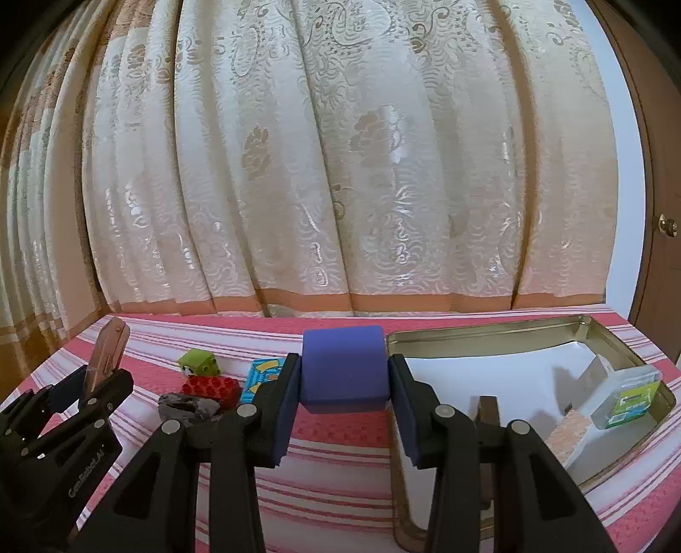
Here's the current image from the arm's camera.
Guess how far point x=370, y=317 is from the lens.
=> approx. 40.1 centimetres
How far away does point x=276, y=476 sit from the point where this was shot?
=> approx. 16.3 centimetres
If you measured straight from point x=248, y=108 to point x=237, y=271 with a ruler, what would you get?
=> approx. 26.4 centimetres
